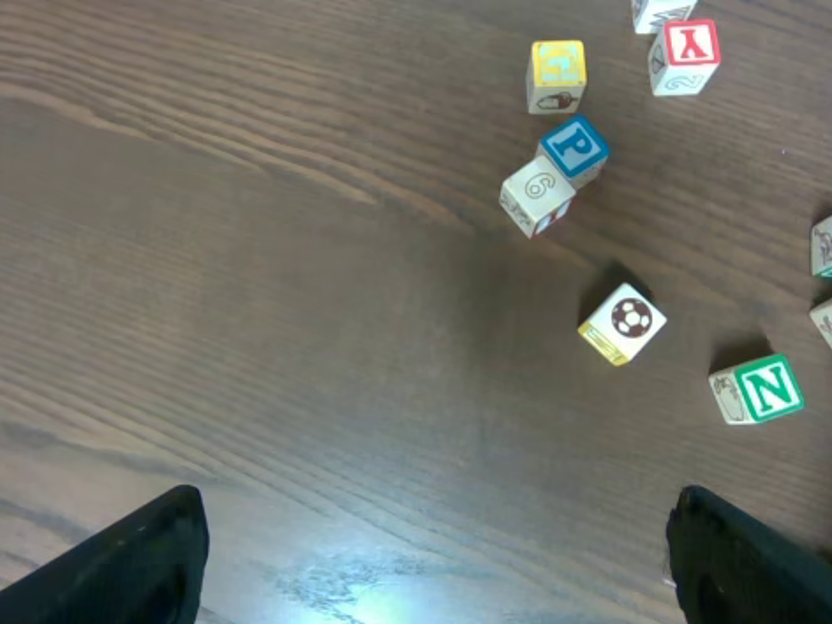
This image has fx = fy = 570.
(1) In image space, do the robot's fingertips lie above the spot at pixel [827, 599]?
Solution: Yes.
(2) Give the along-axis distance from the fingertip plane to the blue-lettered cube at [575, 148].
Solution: Something like 26.2 cm.
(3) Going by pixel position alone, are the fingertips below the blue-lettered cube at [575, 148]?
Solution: Yes.
